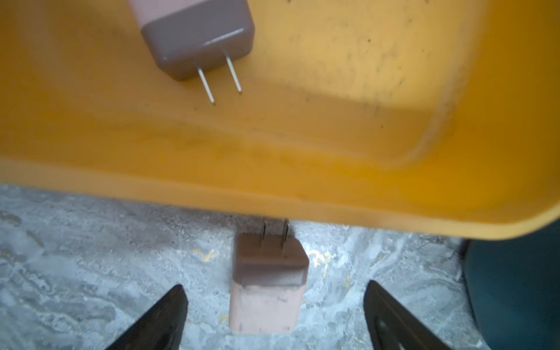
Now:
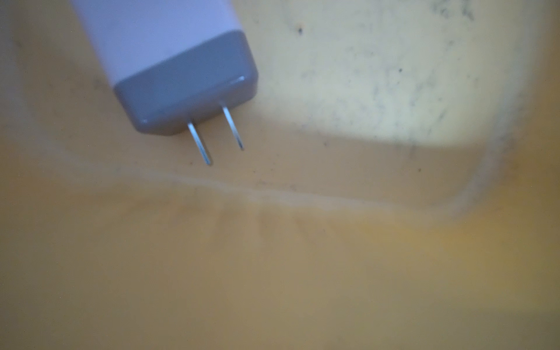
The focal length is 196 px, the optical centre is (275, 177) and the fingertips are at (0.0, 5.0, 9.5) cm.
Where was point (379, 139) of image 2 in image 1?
[350, 98]
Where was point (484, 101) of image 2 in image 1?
[434, 72]
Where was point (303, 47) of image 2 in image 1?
[291, 14]
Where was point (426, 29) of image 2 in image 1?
[391, 7]
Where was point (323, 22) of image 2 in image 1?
out of view
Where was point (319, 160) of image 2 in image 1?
[302, 113]
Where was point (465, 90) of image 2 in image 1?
[420, 62]
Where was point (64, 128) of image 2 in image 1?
[86, 69]
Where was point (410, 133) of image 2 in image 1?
[375, 95]
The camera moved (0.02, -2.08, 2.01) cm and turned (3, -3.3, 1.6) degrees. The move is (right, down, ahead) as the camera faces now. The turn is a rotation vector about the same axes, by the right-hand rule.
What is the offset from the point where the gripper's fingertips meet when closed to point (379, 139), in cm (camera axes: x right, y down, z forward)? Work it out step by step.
Same point in image 1: (350, 98)
Lens distortion: small, but non-square pixels can throw off triangulation
Depth by eye ≈ 8.8 cm
Right of the camera = (x - centre x) × depth / focal length = (379 - 275) × 8.8 / 196 = 4.7 cm
Down from the camera = (y - centre y) × depth / focal length = (139 - 177) × 8.8 / 196 = -1.7 cm
Offset = (right, down, depth) - fingertips = (4.7, -1.7, 8.8) - (0.0, 5.0, 9.5) = (4.7, -6.7, -0.7) cm
Between the fingers? no
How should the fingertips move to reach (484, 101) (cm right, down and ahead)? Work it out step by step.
Same point in image 1: (434, 72)
Lens distortion: small
Without the rotation = (434, 72) rotated by (-3, 3.3, -1.6) degrees = (446, 76)
Shift in x = 446 - 484 = -38 px
Pixels from centre = 446 - 275 = 171 px
Depth = (focal length × move right - pixels from centre × move ahead) / shift = (196 × 0.02 - 171 × 2.01) / (-38) = (3.92 - 343.71) / (-38) = -339.79 / (-38) = 8.9 cm
Right of the camera ≈ 9.5 cm
Down from the camera ≈ -3.3 cm
Offset = (right, down, depth) - fingertips = (9.5, -3.3, 8.9) - (0.0, 5.0, 9.5) = (9.5, -8.3, -0.6) cm
Between the fingers? no
